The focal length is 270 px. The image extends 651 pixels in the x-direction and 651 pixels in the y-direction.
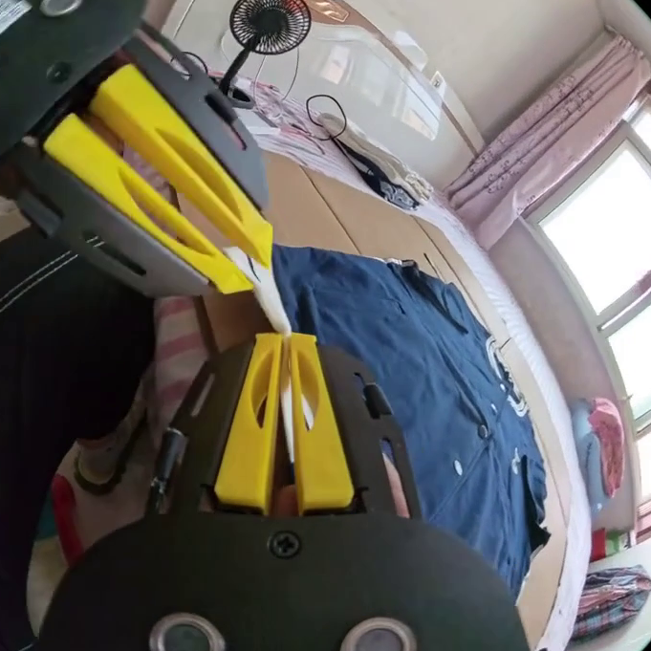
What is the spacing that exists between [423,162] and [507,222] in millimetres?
819

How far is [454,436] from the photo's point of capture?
1.072 feet

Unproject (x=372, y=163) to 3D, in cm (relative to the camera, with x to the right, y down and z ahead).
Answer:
(17.7, -55.9, 84.5)

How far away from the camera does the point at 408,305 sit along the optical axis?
1.427 ft

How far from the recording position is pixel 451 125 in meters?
1.442

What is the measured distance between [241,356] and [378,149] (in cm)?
100.2

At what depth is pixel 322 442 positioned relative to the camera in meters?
0.071

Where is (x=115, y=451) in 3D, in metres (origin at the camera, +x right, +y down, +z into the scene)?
(-0.465, 0.285, 0.440)

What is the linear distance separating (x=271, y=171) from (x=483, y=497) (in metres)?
0.619

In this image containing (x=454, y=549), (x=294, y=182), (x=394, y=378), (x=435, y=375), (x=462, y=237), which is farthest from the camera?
(x=462, y=237)

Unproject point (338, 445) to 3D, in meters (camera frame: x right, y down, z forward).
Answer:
(0.004, 0.034, 0.071)

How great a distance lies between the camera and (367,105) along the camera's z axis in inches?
43.23

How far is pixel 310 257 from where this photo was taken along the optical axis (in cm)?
32.2

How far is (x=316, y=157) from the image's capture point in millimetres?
680

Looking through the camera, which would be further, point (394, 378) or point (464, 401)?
point (464, 401)

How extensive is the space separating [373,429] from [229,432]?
42mm

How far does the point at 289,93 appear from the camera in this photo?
80.3 cm

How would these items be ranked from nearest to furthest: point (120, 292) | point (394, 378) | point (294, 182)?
1. point (120, 292)
2. point (394, 378)
3. point (294, 182)

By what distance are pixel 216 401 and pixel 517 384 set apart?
91.8cm

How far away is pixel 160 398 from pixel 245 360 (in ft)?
0.669

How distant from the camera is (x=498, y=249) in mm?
1924

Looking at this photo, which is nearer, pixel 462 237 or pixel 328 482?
pixel 328 482

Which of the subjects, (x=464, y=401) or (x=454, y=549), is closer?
(x=454, y=549)
